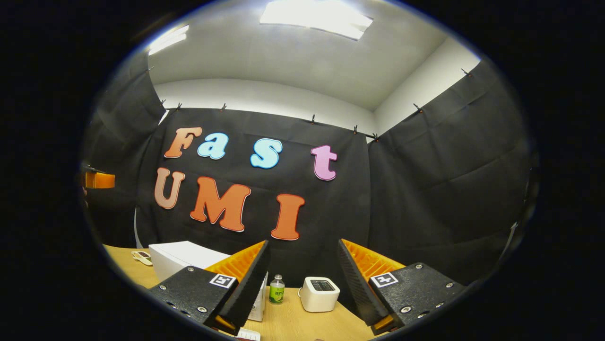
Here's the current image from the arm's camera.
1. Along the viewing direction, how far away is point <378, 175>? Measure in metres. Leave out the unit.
0.980
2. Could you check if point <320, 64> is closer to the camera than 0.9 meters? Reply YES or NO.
NO
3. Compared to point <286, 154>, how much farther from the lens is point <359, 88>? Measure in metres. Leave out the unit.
0.969
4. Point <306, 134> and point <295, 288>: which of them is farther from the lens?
point <306, 134>
